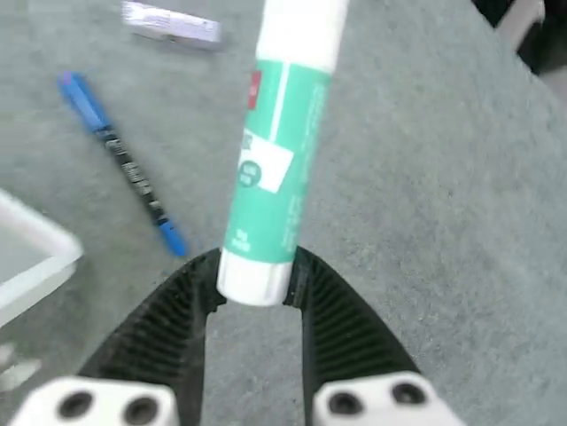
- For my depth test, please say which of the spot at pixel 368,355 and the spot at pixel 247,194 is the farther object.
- the spot at pixel 247,194
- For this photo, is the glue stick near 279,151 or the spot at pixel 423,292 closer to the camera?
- the glue stick near 279,151
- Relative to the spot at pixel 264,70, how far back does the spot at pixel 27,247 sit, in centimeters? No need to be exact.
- 15 cm
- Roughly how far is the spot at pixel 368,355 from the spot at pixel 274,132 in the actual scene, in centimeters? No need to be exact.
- 6 cm
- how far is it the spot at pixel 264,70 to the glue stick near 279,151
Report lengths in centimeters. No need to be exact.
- 2 cm
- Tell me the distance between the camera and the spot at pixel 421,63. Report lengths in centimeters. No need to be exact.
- 34 cm
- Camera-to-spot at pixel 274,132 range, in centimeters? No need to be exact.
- 11 cm
